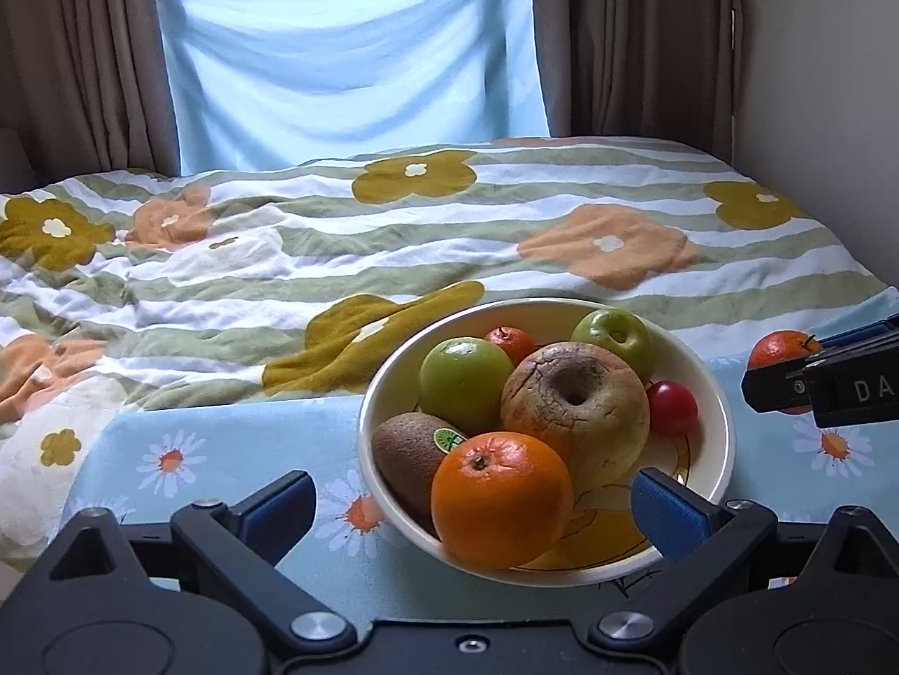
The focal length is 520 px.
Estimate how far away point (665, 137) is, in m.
1.321
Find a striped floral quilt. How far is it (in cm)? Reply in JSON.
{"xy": [342, 237], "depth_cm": 87.8}
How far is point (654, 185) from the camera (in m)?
0.976
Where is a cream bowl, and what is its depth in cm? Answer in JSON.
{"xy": [709, 377], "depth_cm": 27.3}
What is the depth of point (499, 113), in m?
1.428
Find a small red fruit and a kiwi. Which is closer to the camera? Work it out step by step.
Small red fruit: pixel (672, 408), depth ~ 26.5 cm
Kiwi: pixel (408, 457), depth ~ 23.5 cm
Compare the depths: 23.5 < 26.5
Closer to the camera: kiwi
